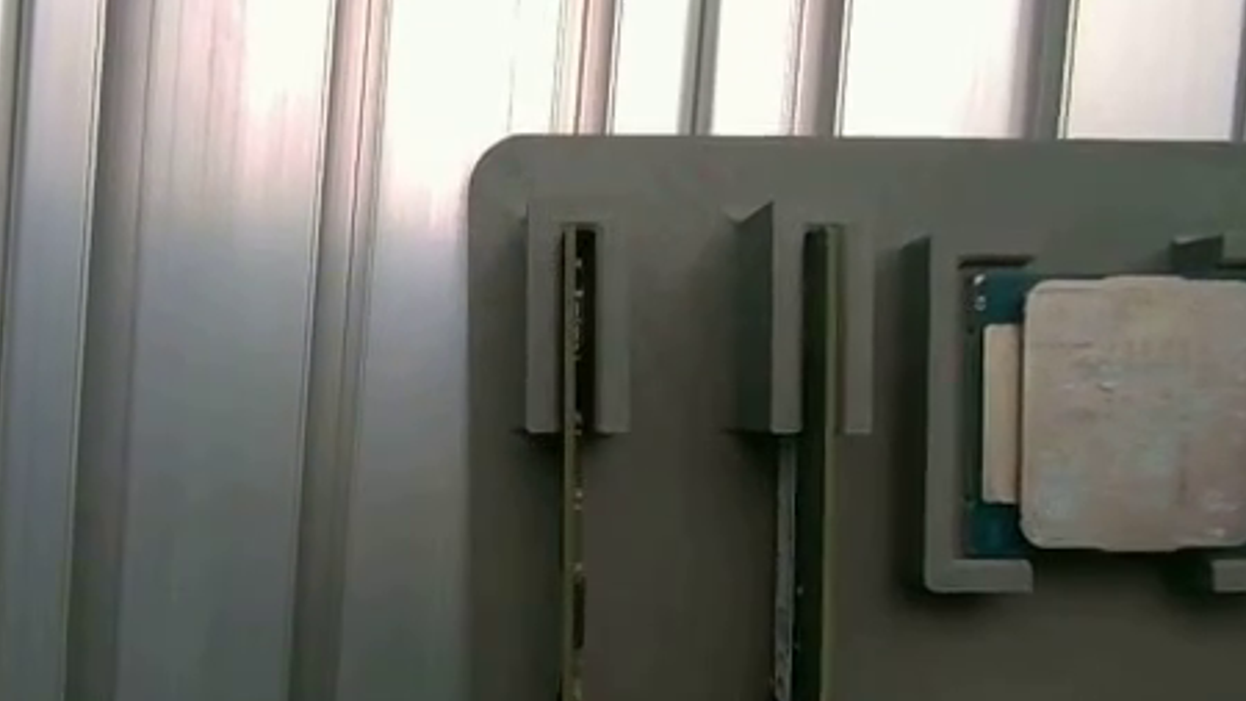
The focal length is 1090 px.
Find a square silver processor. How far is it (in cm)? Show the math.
Location: (1142, 364)
Edge pixels: (1143, 278), (1143, 549)
Size in the image = 549 - 278 = 271 px
Real size ≈ 4.3 cm
Depth = focal length * real size / size in the image = 1090 * 4.3 / 271 = 17.3 cm
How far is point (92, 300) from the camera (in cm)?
19.1
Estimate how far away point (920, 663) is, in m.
0.186
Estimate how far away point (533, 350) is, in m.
0.167
